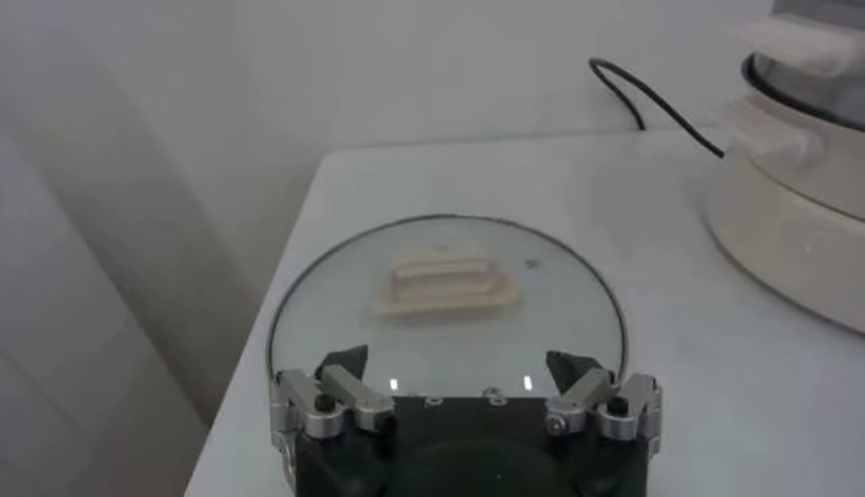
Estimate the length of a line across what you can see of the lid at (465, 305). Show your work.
Actual span ~ 28.0 cm
Edge pixels: (284, 301), (619, 310)
Apparent span = sqrt((619 - 284)**2 + (310 - 301)**2) = 335 px
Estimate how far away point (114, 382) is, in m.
0.567
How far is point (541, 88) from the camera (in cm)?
58.9
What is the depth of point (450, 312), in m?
0.361
